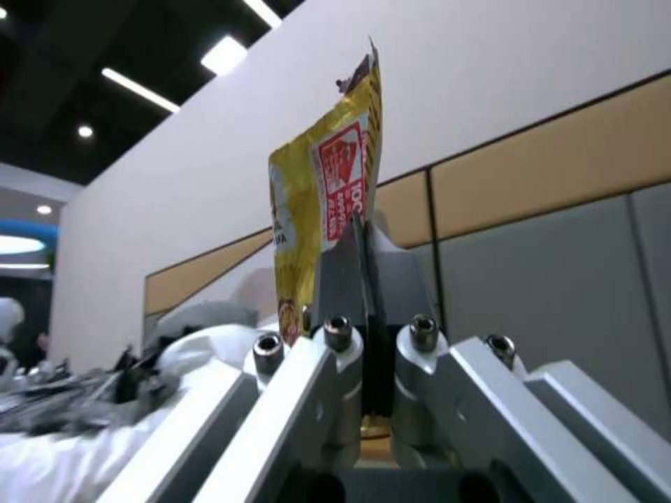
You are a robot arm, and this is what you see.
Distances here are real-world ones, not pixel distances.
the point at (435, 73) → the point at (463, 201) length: 1.4 feet
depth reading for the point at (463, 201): 4.1 feet
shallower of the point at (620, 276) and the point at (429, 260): the point at (620, 276)
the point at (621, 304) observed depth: 3.1 feet
